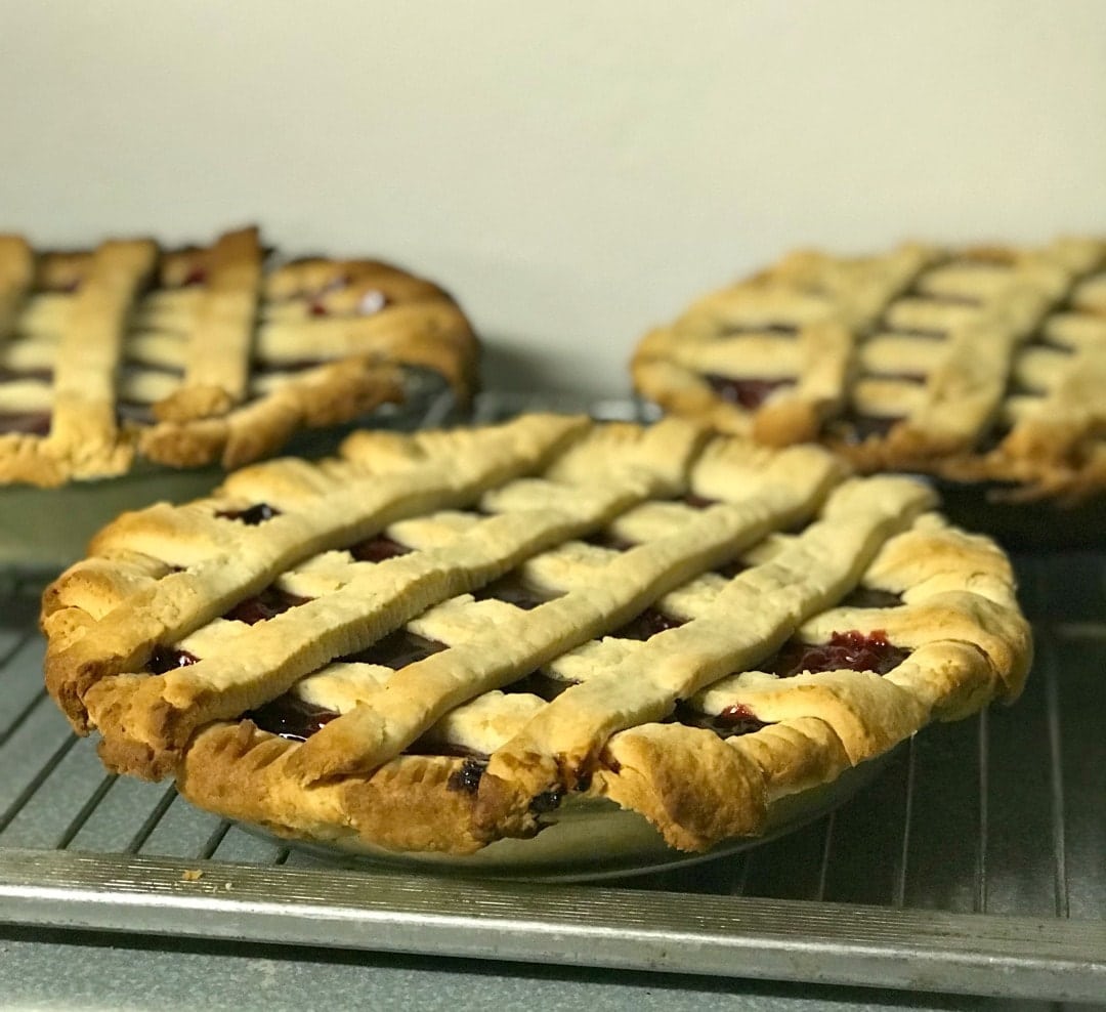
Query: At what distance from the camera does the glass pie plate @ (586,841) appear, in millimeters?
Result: ~547 mm
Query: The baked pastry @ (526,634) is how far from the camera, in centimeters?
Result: ~59.0 cm
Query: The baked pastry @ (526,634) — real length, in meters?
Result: ~0.257 m
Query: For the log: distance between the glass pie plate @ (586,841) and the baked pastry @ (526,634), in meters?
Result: ~0.066 m
